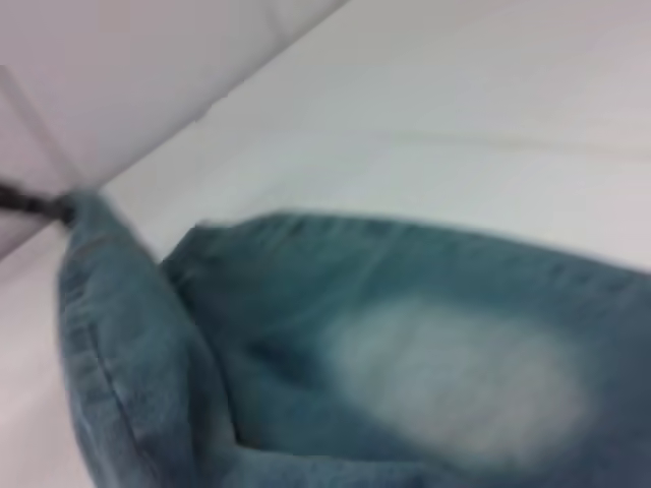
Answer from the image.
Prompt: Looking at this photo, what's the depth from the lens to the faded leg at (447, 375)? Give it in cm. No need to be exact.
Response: 34 cm.

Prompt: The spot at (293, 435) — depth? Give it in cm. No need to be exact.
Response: 35 cm.

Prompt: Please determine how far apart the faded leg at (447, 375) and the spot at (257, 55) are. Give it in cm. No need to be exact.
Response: 74 cm.

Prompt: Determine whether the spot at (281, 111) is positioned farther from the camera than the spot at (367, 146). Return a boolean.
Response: True

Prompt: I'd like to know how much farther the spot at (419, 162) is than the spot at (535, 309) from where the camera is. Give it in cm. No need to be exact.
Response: 20 cm.

